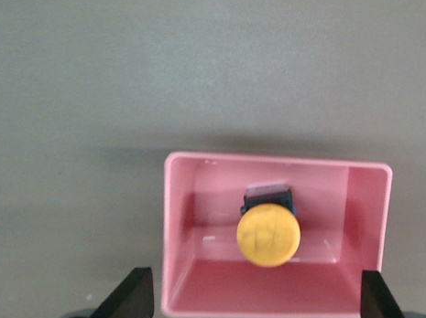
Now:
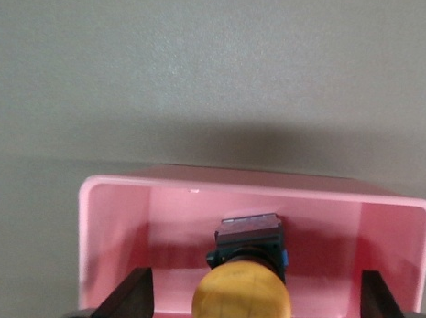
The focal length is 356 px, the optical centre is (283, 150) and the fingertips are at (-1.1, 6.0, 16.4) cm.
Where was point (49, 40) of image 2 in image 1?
[123, 64]
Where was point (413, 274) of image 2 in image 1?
[379, 219]
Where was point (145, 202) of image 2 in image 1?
[193, 178]
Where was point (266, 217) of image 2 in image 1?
[279, 185]
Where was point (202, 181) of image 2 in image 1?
[236, 153]
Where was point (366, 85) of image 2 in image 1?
[349, 89]
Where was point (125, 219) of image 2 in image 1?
[184, 189]
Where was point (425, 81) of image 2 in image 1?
[392, 85]
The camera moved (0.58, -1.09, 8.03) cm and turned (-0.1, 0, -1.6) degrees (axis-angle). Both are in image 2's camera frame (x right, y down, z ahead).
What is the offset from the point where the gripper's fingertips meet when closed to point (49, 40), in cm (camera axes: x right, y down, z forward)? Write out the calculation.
Same point in image 1: (123, 64)
Lens distortion: small
Corrected for the turn = (123, 64) rotated by (0.1, 0, 1.6) degrees = (125, 59)
Shift in x = 125 - 49 = 76 px
Pixels from centre = 125 - 283 = -158 px
Depth = (focal length × move right - pixels from centre × move ahead) / shift = (356 × 0.58 - (-158) × 8.03) / 76 = (206.48 - (-1268.74)) / 76 = 1475.22 / 76 = 19.4 cm
Right of the camera ≈ -12.9 cm
Down from the camera ≈ -6.1 cm
Offset = (right, down, depth) - fingertips = (-12.9, -6.1, 19.4) - (-1.1, 6.0, 16.4) = (-11.8, -12.1, 3.0) cm
If I closed now, would that point be between the fingertips? no
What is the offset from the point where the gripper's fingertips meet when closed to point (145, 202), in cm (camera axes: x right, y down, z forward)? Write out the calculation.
Same point in image 1: (193, 178)
Lens distortion: small
Corrected for the turn = (193, 178) rotated by (0.1, 0, 1.6) degrees = (192, 175)
Shift in x = 192 - 145 = 47 px
Pixels from centre = 192 - 283 = -91 px
Depth = (focal length × move right - pixels from centre × move ahead) / shift = (356 × 0.58 - (-91) × 8.03) / 47 = (206.48 - (-730.73)) / 47 = 937.21 / 47 = 19.9 cm
Right of the camera = (x - centre x) × depth / focal length = (145 - 283) × 19.9 / 356 = -7.7 cm
Down from the camera = (y - centre y) × depth / focal length = (202 - 150) × 19.9 / 356 = 2.9 cm
Offset = (right, down, depth) - fingertips = (-7.7, 2.9, 19.9) - (-1.1, 6.0, 16.4) = (-6.6, -3.1, 3.5) cm
If I closed now, would that point be between the fingertips? no
